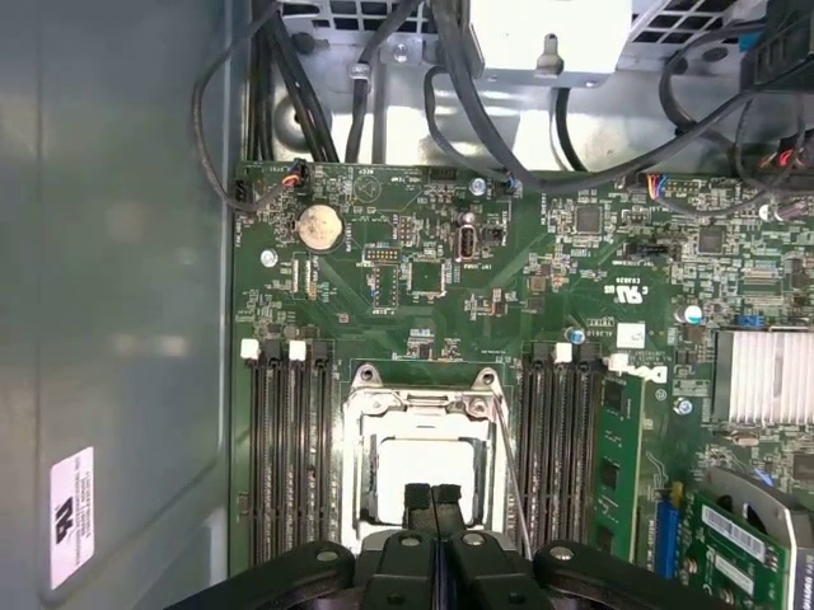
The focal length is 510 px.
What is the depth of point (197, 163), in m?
0.19
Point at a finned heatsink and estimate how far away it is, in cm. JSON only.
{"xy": [765, 369], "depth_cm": 22.7}
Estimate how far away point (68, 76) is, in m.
0.12
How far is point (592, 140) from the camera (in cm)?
24.3
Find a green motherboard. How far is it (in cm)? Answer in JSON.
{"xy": [598, 298], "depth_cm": 23.4}
